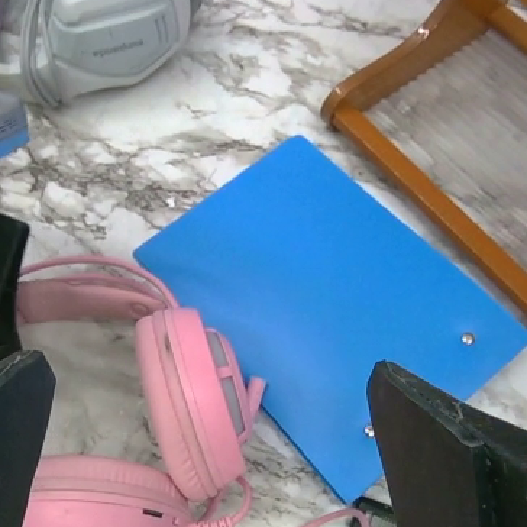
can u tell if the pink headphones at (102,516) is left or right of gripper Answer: Left
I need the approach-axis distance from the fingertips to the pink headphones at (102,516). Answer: 1.2 centimetres
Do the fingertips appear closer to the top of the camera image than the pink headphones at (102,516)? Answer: Yes
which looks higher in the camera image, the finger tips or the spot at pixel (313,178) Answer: The spot at pixel (313,178)
